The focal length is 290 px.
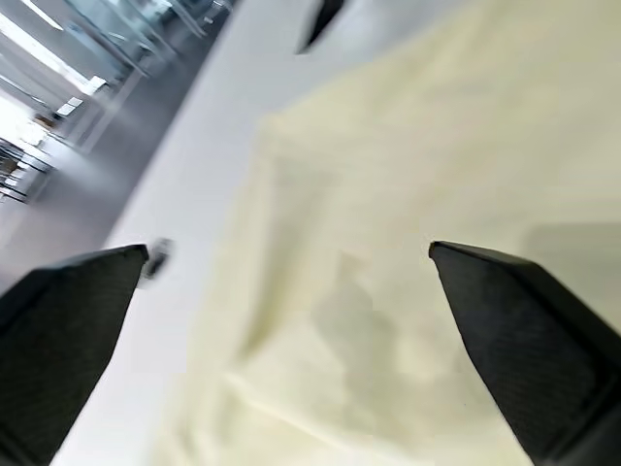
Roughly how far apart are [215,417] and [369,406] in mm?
109

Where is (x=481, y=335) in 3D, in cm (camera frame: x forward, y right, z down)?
(7.3, 4.3, 2.2)

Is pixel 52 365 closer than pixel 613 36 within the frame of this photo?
Yes

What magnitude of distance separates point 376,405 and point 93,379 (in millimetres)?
121

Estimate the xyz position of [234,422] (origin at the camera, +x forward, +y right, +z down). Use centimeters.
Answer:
(18.6, -4.7, 11.1)

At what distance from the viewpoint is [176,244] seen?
1.116 ft

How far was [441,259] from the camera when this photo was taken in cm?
9.3

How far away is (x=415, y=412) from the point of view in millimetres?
134

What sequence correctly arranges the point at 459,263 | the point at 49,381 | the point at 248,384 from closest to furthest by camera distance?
the point at 49,381 → the point at 459,263 → the point at 248,384

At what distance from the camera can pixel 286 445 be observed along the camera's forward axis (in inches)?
6.35

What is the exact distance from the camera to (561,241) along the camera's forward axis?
0.430 ft

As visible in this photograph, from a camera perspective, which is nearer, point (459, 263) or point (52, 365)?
point (52, 365)

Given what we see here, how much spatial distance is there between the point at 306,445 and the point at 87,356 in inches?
5.01

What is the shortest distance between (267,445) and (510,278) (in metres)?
0.16

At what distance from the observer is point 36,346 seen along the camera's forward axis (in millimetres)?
52

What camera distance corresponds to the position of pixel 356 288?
0.18m

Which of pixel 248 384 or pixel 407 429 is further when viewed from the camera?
pixel 248 384

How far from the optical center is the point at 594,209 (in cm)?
12.9

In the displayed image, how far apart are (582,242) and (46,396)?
184 mm

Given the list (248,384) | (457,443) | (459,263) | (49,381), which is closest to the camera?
(49,381)

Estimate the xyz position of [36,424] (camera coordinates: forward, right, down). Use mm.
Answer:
(51, -48, 31)

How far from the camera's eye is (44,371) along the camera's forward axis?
0.05m

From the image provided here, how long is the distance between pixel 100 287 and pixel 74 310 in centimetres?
1.1
